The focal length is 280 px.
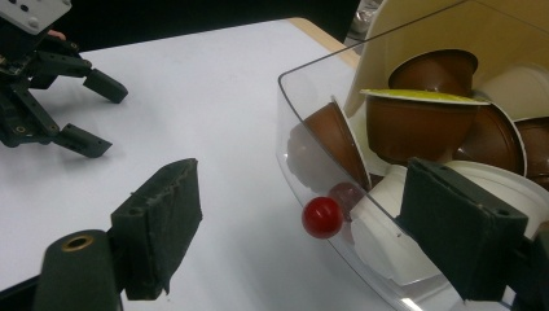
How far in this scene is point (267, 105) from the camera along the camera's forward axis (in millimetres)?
363

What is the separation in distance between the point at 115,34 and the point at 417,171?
581 millimetres

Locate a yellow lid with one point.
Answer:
(417,95)

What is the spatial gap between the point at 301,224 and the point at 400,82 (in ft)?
0.482

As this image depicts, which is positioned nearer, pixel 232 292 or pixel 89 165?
pixel 232 292

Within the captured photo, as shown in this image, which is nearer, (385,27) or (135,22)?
(385,27)

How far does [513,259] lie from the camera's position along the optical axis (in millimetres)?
63

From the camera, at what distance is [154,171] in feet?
0.894

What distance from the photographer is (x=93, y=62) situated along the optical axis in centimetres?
37.2

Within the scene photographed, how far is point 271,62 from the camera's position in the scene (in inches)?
16.95

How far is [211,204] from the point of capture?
0.847 ft

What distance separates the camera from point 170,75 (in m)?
0.375

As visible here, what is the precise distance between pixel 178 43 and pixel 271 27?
0.564 ft

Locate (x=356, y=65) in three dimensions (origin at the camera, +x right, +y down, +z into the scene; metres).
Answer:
(0.049, -0.053, 0.166)

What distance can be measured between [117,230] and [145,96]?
0.317 metres

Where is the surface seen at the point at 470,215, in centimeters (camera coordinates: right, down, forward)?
(4.7, 1.4, 6.7)

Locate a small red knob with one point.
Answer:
(321, 217)

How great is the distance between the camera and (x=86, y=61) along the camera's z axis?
0.965ft

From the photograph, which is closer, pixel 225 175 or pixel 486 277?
pixel 486 277
